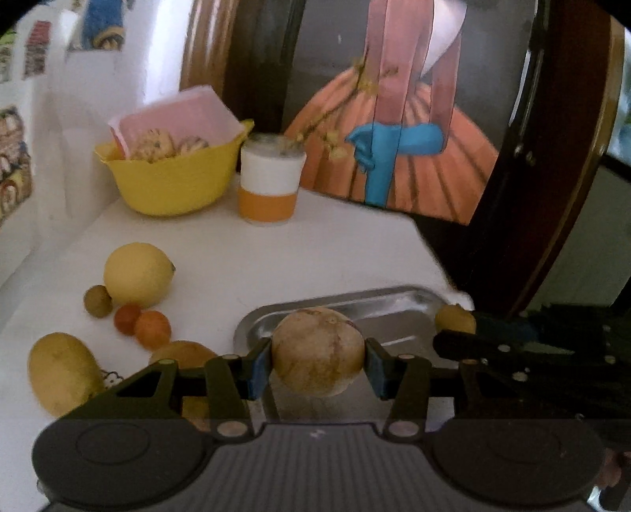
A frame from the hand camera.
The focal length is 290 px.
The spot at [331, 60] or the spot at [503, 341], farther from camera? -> The spot at [331, 60] is further.
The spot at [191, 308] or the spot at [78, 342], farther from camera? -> The spot at [191, 308] is further.
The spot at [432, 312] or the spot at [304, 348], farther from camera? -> The spot at [432, 312] is further.
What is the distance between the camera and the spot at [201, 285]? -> Looks like 257 millimetres.
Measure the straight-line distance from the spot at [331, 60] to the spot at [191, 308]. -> Looks like 589 millimetres.
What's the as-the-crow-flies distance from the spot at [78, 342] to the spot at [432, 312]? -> 291 millimetres or so.
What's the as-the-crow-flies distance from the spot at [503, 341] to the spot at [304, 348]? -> Around 109 millimetres, point to point.
